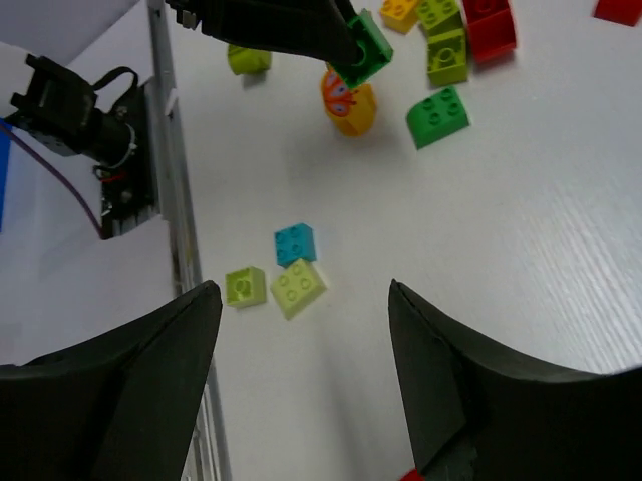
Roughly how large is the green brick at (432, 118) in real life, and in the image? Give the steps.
Actual span ≈ 4.5 cm
Endpoints: (411, 129), (462, 104)
Span in pixels = √((462 − 411)² + (129 − 104)²) = 57 px
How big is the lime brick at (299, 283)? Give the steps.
Actual span ≈ 4.5 cm
Endpoints: (277, 302), (315, 271)
Span in pixels = √((315 − 277)² + (302 − 271)²) = 49 px
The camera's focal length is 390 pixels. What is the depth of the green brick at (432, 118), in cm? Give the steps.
Distance = focal length × actual span ÷ span in pixels = 390 × 4.5 ÷ 57 = 30.8 cm
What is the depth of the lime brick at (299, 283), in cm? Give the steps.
Distance = focal length × actual span ÷ span in pixels = 390 × 4.5 ÷ 49 = 35.8 cm
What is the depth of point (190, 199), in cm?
45.2
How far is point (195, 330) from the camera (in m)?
0.116
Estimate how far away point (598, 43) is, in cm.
29.7
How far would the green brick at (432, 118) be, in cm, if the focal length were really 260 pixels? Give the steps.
Distance = focal length × actual span ÷ span in pixels = 260 × 4.5 ÷ 57 = 20.5 cm
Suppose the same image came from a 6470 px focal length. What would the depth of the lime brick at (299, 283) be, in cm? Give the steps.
Distance = focal length × actual span ÷ span in pixels = 6470 × 4.5 ÷ 49 = 594.2 cm
